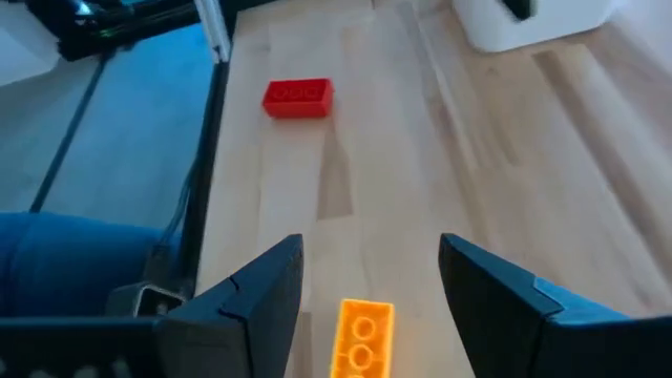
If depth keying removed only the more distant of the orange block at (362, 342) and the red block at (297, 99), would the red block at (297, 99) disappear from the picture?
yes
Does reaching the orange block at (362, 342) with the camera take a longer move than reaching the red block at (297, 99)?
no
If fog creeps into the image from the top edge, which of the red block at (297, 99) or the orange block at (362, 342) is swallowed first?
the red block
